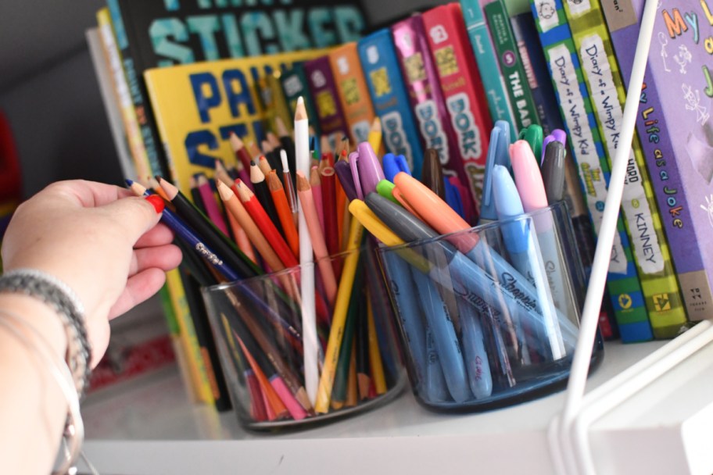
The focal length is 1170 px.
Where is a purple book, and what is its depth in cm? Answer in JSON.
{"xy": [427, 94], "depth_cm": 77.3}
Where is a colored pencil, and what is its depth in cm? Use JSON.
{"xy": [306, 260], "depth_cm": 71.4}
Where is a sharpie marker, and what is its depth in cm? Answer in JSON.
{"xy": [545, 236], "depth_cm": 65.2}
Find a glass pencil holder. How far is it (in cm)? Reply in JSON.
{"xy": [489, 311], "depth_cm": 64.0}
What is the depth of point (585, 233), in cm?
71.9
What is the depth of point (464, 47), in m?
0.751
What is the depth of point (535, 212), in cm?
64.4
